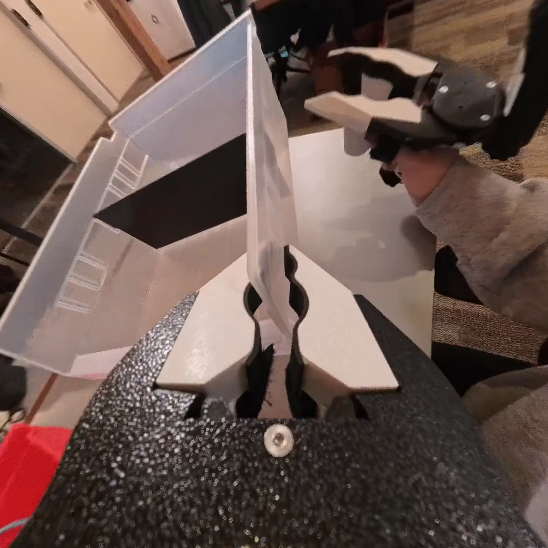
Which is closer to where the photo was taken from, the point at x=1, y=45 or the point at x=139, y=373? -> The point at x=139, y=373
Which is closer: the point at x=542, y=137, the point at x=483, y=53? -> The point at x=542, y=137
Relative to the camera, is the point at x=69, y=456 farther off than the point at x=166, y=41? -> Nope
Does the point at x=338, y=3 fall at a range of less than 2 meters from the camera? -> Yep
